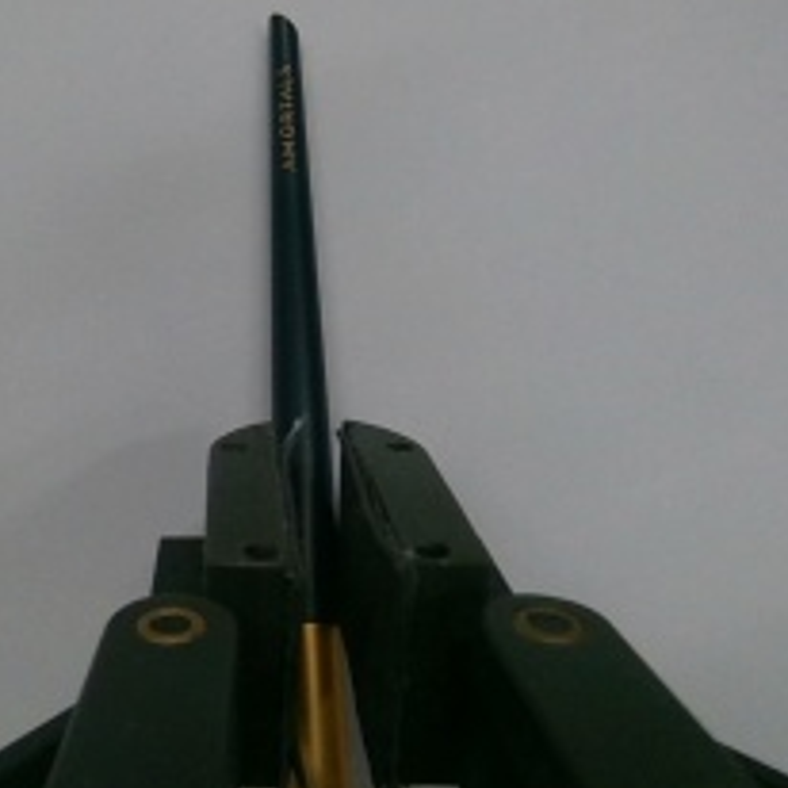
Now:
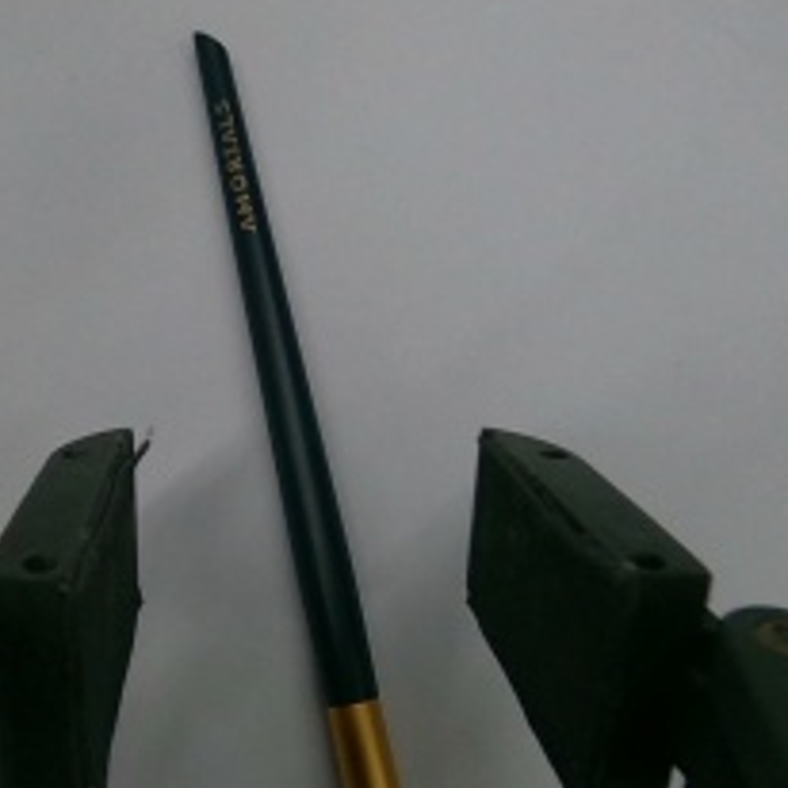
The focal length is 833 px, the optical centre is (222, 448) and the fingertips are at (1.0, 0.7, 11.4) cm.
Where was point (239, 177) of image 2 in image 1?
[288, 127]
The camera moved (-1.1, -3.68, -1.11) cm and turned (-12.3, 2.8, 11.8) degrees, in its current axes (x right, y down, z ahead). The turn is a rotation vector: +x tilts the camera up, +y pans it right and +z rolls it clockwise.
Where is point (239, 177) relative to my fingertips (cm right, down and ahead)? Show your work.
Match in image 1: (288, 127)
Lens distortion: small
Corrected for the turn = (288, 127) rotated by (12.3, -2.8, -11.8) degrees = (158, -103)
Disparity in y = -103 - 177 = -280 px
Pixels from centre = -103 - 448 = -551 px
Depth = (focal length * move down - pixels from centre * move ahead) / disparity = (833 * (-3.68) - (-551) * (-1.11)) / (-280) = (-3065.44 - 611.61) / (-280) = -3677.05 / (-280) = 13.1 cm
Right of the camera = (x - centre x) * depth / focal length = (239 - 222) * 13.1 / 833 = 0.3 cm
Down from the camera = (y - centre y) * depth / focal length = (177 - 448) * 13.1 / 833 = -4.3 cm
Offset = (right, down, depth) - fingertips = (0.3, -4.3, 13.1) - (1.0, 0.7, 11.4) = (-0.7, -5.0, 1.7) cm
Between the fingers? no
